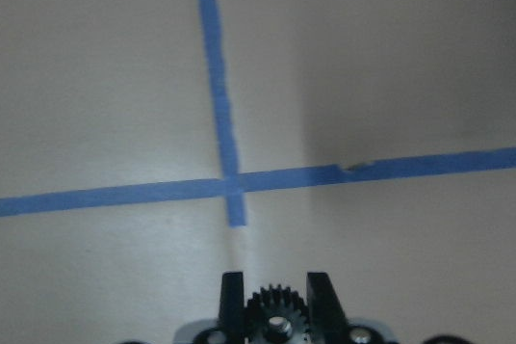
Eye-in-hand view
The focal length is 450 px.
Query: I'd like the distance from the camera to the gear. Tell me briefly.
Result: I'd estimate 144 mm.
